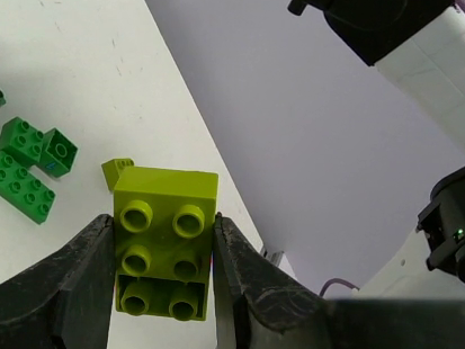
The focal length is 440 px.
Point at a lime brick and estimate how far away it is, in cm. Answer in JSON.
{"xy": [163, 239], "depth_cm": 13.7}
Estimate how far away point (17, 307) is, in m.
0.072
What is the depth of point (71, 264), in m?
0.099
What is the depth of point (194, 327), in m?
0.533
